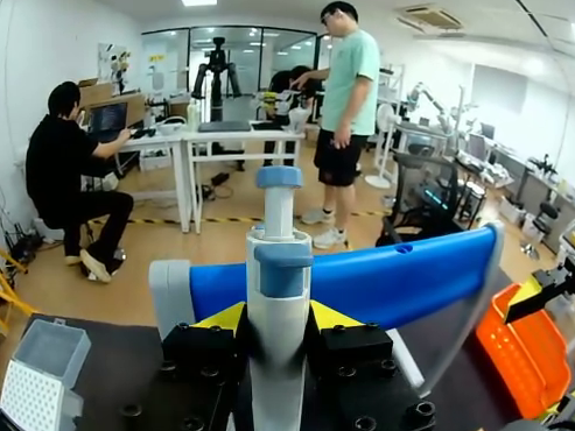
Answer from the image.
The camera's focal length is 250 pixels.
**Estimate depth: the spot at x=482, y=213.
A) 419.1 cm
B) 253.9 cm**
B

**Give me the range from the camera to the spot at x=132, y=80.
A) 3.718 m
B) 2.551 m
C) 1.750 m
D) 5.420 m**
A

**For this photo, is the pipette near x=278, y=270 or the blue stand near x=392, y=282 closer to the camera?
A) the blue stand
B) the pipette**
B

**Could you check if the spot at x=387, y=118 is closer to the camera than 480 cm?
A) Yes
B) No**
A

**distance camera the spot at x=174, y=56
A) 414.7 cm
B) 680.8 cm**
A

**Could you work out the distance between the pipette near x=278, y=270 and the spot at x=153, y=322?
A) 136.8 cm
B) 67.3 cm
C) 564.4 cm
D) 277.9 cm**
A

